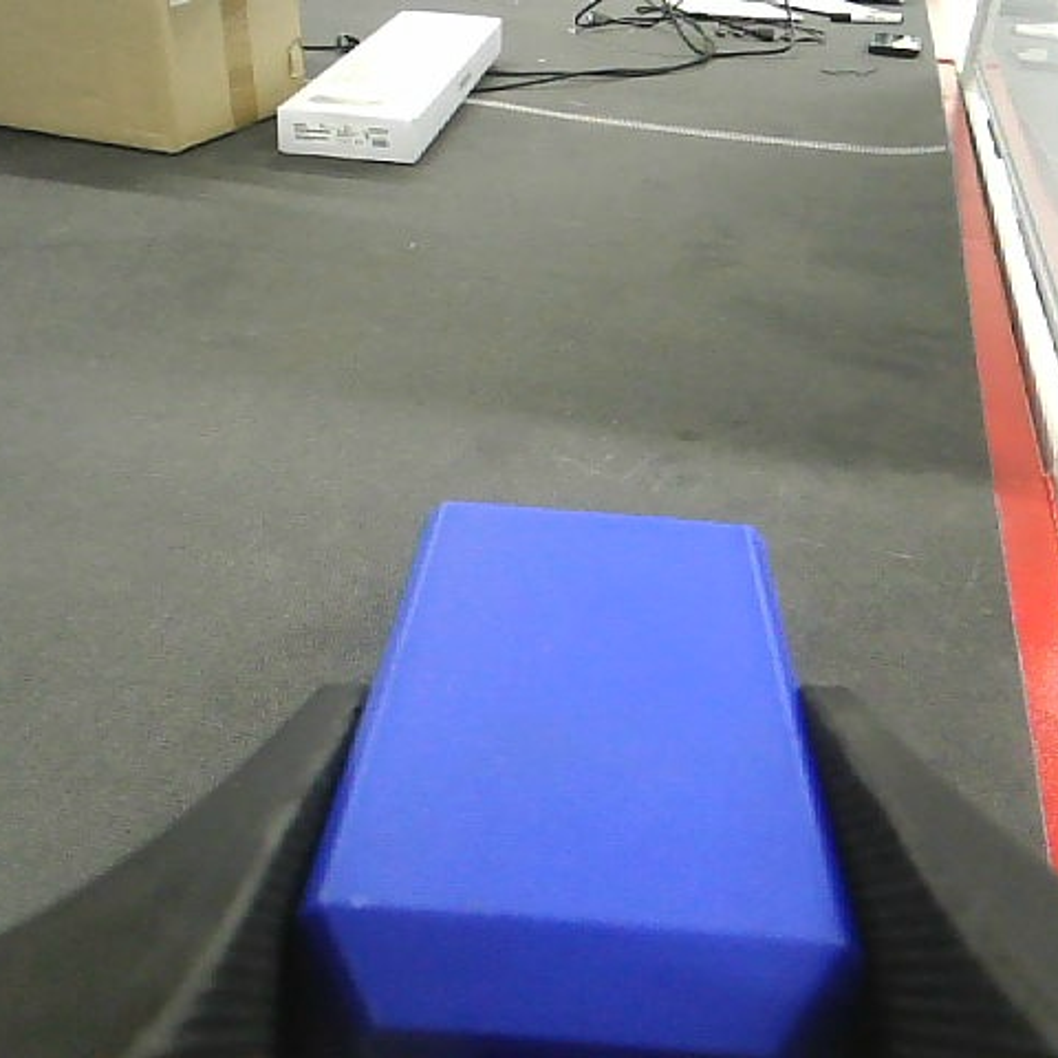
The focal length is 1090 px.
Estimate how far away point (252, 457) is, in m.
0.614
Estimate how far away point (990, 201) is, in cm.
114.4
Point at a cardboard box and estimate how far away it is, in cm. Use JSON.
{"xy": [155, 76], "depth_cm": 104.4}
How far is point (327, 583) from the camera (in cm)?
51.9
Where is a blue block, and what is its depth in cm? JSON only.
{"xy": [576, 858], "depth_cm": 9.5}
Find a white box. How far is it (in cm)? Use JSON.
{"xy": [380, 104], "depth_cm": 111.2}
